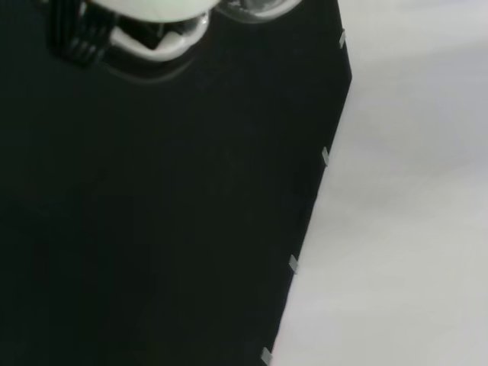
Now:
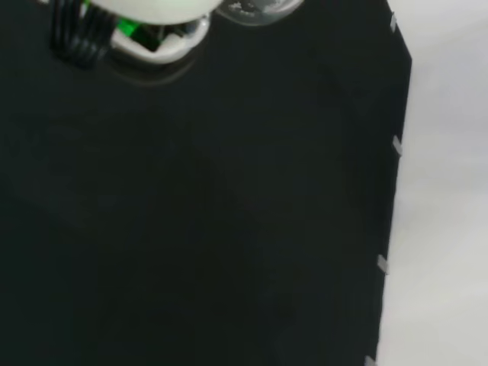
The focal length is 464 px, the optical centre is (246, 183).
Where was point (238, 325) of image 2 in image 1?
[154, 306]
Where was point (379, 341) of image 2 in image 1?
[277, 333]
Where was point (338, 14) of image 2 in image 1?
[295, 23]
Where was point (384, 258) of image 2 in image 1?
[295, 259]
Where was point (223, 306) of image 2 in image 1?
[144, 286]
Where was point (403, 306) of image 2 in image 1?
[305, 304]
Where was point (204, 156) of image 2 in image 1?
[150, 139]
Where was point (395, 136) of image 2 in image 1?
[324, 148]
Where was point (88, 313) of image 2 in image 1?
[11, 278]
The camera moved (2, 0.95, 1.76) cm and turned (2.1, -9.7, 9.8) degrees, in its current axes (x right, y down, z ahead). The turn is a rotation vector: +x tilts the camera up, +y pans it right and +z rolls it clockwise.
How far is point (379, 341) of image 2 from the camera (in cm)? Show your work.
Same point in image 1: (277, 333)
Lens distortion: small
With the camera's turn undone = (277, 333) rotated by (-2.1, 9.7, -9.8) degrees = (386, 342)
Disparity in x = 386 - 379 = 7 px, too small to triangulate
Depth by eye ~ 74.2 cm
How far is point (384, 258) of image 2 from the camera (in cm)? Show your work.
Same point in image 1: (295, 259)
Lens distortion: small
With the camera's turn undone = (295, 259) rotated by (-2.1, 9.7, -9.8) degrees = (391, 263)
Disparity in x = 391 - 384 = 7 px, too small to triangulate
Depth by eye ~ 79.9 cm
